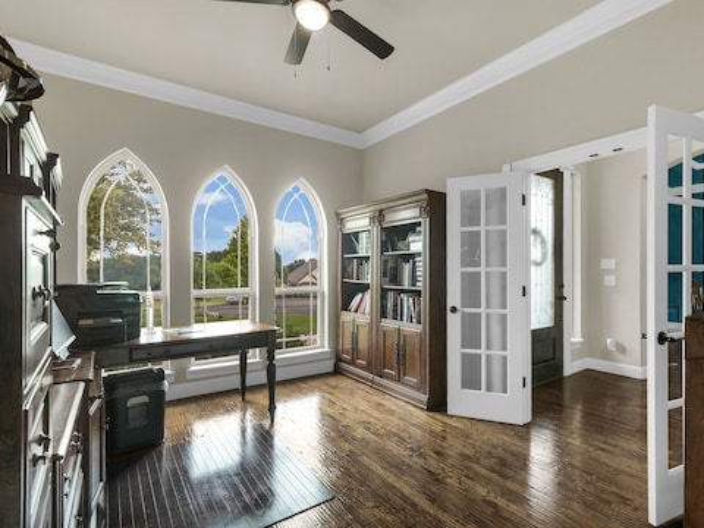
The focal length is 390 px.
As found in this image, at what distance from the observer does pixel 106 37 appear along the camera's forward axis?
3.17 meters

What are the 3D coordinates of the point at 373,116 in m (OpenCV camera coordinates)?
(0.26, -1.69, 4.51)

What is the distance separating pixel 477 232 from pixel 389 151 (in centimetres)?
190

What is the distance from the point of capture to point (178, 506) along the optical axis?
7.34 ft

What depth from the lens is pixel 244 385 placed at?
153 inches

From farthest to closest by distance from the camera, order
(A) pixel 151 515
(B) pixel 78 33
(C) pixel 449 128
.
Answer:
(C) pixel 449 128
(B) pixel 78 33
(A) pixel 151 515

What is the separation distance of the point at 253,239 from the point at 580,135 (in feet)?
10.9

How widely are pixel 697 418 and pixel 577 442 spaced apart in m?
1.39

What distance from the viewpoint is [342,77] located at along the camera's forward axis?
362 cm

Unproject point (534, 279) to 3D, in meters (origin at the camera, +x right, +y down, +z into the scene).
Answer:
(2.00, 0.17, 4.13)

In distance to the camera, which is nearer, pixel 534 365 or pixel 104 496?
pixel 104 496

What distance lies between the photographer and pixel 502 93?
10.9ft

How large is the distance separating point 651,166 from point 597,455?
1939 millimetres

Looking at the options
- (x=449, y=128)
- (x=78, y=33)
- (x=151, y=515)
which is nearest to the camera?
(x=151, y=515)

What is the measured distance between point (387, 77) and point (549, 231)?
240 cm

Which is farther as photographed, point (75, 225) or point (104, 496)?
point (75, 225)

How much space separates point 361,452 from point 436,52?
123 inches

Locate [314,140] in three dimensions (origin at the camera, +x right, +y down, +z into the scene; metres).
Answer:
(-0.43, -1.50, 4.84)

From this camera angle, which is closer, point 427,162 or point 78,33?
point 78,33

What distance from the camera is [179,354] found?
117 inches

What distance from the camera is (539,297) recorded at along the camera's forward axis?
4181 mm

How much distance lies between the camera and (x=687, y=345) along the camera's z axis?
5.16ft

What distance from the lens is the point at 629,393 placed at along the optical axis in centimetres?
369
